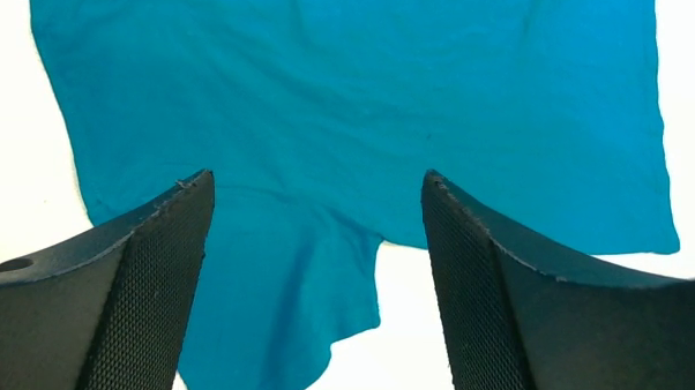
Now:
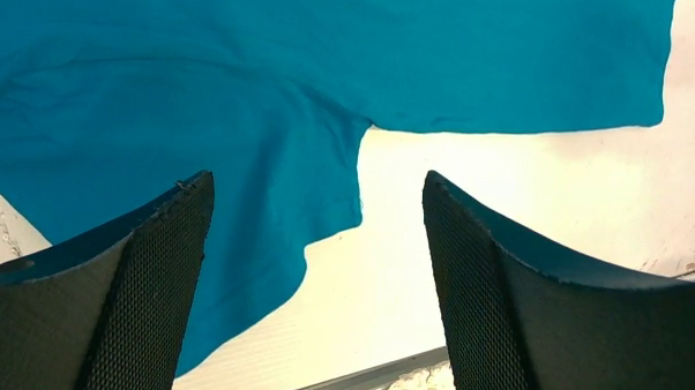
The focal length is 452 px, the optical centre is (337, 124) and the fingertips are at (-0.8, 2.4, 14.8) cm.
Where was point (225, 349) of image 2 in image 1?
out of view
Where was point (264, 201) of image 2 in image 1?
[298, 296]
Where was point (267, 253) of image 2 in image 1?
[298, 341]
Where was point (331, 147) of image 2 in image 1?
[352, 257]
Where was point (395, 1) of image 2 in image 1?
[398, 147]
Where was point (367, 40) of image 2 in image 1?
[377, 175]
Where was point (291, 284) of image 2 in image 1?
[317, 368]
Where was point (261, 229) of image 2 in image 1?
[295, 320]
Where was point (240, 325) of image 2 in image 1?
out of view
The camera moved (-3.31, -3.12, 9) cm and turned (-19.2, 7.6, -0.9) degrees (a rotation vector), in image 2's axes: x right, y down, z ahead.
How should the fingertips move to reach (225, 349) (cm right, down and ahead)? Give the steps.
Match in image 1: out of view, so can't triangulate
Depth: about 26.5 cm
Right of the camera = (x - centre x) * depth / focal length = (225 - 337) * 26.5 / 452 = -6.6 cm
Down from the camera = (y - centre y) * depth / focal length = (349 - 124) * 26.5 / 452 = 13.2 cm
Offset = (right, down, depth) - fingertips = (-6.6, 13.2, 26.5) - (-0.8, 2.4, 14.8) = (-5.8, 10.8, 11.7) cm
Would the fingertips close on that exact spot? no
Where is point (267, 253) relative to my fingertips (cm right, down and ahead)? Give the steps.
Match in image 1: (298, 341)
Lens distortion: small
Corrected for the turn = (298, 341) rotated by (19.2, -7.6, 0.9) degrees = (241, 176)
Disparity in y = 176 - 253 = -77 px
Pixels from centre = 176 - 124 = 52 px
Depth = (focal length * move down - pixels from centre * move ahead) / disparity = (452 * (-3.12) - 52 * 9) / (-77) = (-1410.24 - 468) / (-77) = -1878.24 / (-77) = 24.4 cm
Right of the camera = (x - centre x) * depth / focal length = (267 - 337) * 24.4 / 452 = -3.8 cm
Down from the camera = (y - centre y) * depth / focal length = (253 - 124) * 24.4 / 452 = 7.0 cm
Offset = (right, down, depth) - fingertips = (-3.8, 7.0, 24.4) - (-0.8, 2.4, 14.8) = (-3.0, 4.6, 9.6) cm
Would the fingertips close on that exact spot? no
